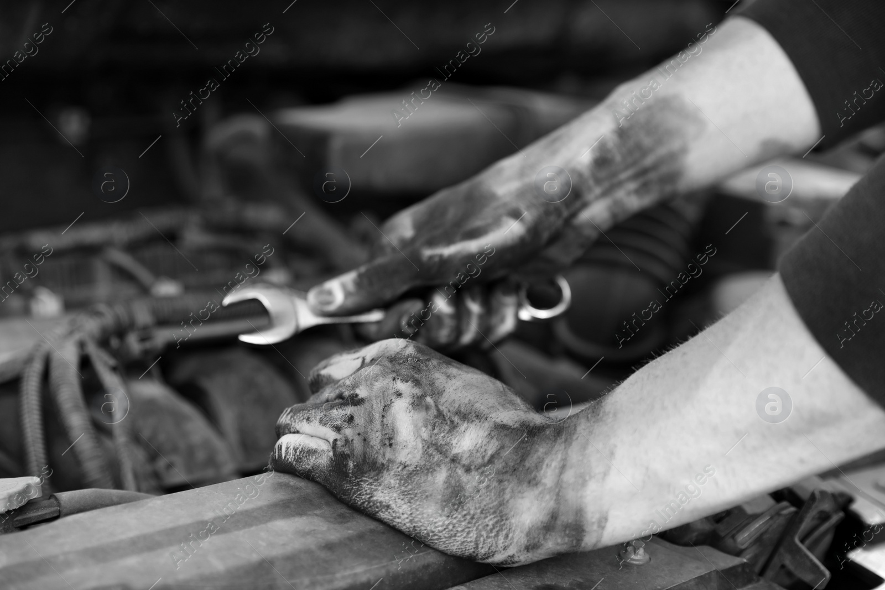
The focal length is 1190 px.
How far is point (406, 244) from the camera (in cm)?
71.4
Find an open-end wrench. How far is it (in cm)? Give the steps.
Pixel: (303, 318)
Opposite edges: (224, 305), (569, 302)
Size in the image = √((569 − 224)² + (305 − 302)²) = 345 px
Physical size ≈ 21.0 cm
Distance = focal length × physical size / size in the image = 1190 × 21.0 / 345 = 72.4 cm
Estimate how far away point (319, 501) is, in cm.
57.9
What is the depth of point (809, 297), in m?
0.517
